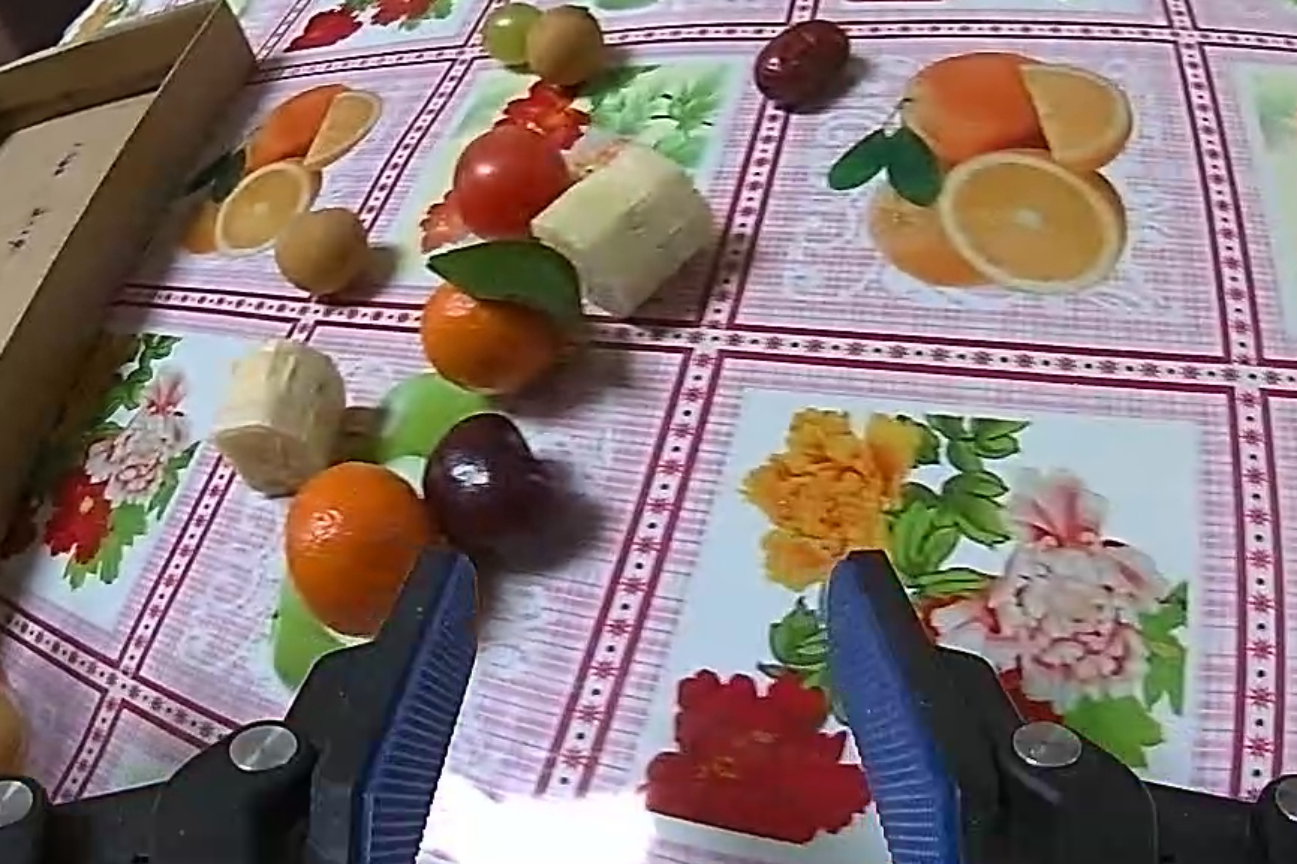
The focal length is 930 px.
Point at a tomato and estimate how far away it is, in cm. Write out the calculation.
Position in the image: (509, 171)
Endpoints: (466, 224), (543, 136)
Size in pixels = √((543 − 466)² + (224 − 136)²) = 117 px
True size ≈ 3.1 cm
Depth = focal length × true size ÷ size in pixels = 930 × 3.1 ÷ 117 = 24.6 cm
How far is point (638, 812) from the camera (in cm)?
15.0
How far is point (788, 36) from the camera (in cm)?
25.3
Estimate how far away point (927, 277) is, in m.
0.208
